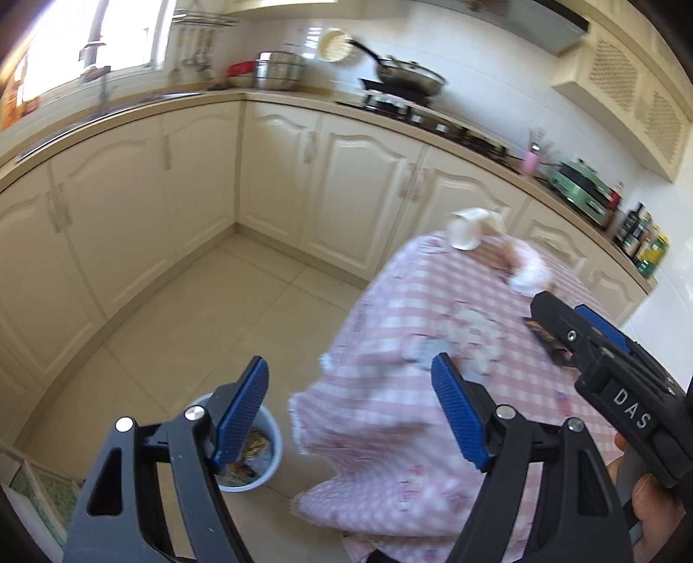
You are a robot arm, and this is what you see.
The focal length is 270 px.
point [258, 389] depth estimate: 9.9 cm
point [351, 146] range from camera: 90.1 cm
est. distance point [264, 134] to point [450, 166]: 78.6 cm
range point [325, 277] to point [351, 146]: 65.5 cm
